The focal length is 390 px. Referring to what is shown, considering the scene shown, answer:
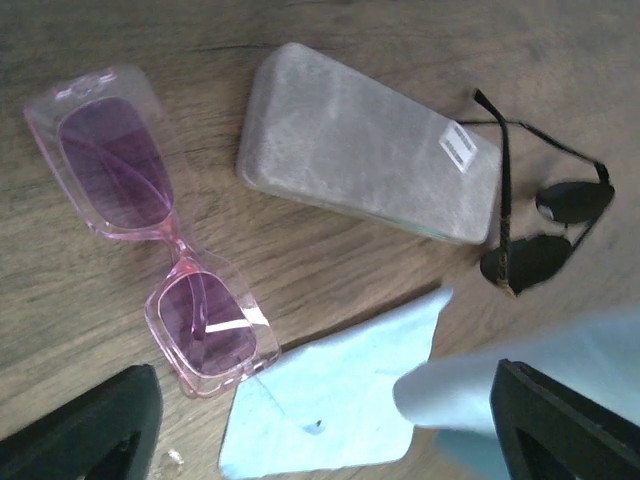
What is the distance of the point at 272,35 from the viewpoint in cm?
20.3

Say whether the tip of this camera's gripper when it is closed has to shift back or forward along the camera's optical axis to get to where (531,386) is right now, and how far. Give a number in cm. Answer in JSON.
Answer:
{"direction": "back", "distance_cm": 1.8}

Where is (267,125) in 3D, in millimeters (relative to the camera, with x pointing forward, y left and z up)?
(170, 25, 51)

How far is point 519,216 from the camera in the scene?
325 millimetres

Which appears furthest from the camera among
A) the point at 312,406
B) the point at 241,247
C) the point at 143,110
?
the point at 312,406

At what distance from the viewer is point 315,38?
0.216 meters

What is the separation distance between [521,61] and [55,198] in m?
0.333

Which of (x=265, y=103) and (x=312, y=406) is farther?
(x=312, y=406)

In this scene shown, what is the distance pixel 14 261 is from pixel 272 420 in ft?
0.482

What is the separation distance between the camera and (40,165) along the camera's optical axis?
15.7 cm

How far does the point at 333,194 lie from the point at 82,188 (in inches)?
4.15

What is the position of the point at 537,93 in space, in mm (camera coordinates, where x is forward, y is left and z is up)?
(325, -179, 126)

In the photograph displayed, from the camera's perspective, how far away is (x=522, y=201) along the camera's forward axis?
0.326m

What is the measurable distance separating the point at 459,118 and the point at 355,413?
215 millimetres

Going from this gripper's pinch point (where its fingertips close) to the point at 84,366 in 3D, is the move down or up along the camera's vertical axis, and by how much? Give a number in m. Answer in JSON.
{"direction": "down", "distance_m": 0.019}

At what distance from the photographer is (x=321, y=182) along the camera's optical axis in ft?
0.607

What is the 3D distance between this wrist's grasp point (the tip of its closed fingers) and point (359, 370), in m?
0.159

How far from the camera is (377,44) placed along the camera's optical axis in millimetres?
237

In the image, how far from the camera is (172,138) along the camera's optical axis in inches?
7.15

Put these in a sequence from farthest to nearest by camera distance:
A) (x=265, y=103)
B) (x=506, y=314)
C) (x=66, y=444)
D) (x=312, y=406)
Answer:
(x=506, y=314) → (x=312, y=406) → (x=265, y=103) → (x=66, y=444)

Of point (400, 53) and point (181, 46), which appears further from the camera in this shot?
point (400, 53)

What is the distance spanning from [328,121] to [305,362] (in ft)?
0.429

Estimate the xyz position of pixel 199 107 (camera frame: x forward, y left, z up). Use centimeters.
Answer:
(18.7, 6.0, 6.5)

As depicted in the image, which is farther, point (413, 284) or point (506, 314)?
point (506, 314)

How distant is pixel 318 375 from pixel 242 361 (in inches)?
2.39

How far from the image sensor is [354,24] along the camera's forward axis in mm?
228

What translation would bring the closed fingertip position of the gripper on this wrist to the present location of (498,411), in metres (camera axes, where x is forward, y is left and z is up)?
(-0.002, -0.041, -0.005)
